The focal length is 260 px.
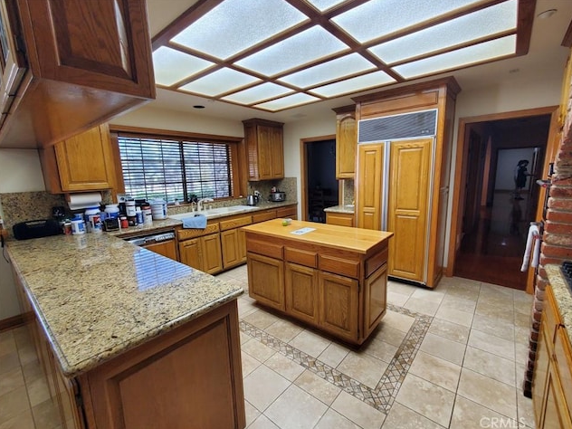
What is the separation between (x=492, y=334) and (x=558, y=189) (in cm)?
149

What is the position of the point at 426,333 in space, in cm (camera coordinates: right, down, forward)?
(127, 107, 232)

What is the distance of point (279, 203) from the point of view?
16.1ft

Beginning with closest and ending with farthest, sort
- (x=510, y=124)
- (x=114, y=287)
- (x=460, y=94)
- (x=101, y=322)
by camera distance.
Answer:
(x=101, y=322) < (x=114, y=287) < (x=460, y=94) < (x=510, y=124)

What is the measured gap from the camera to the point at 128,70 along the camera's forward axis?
0.81 metres

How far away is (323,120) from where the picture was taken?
14.6 feet

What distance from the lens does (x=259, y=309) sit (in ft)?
9.23

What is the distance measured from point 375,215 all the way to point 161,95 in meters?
2.96

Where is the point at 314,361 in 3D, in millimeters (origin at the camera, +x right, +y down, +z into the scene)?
(224, 1158, 2024)

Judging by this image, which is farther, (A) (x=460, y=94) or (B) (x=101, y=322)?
(A) (x=460, y=94)

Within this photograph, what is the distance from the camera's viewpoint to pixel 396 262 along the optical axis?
3306 mm

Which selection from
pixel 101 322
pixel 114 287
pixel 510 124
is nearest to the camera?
pixel 101 322

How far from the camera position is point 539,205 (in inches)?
109

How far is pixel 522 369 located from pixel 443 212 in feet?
6.11

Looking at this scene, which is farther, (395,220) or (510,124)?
(510,124)

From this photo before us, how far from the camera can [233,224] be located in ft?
12.6

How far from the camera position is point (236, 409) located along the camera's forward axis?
1.33 meters

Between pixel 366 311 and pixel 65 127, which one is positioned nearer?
pixel 65 127

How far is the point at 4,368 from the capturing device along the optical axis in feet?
6.79

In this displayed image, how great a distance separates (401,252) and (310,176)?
11.2 feet

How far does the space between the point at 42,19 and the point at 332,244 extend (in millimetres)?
1885

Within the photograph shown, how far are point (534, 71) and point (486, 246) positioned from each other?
3.05 m

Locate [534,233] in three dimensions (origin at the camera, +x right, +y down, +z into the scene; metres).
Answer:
(1.72, 0.13, 1.78)
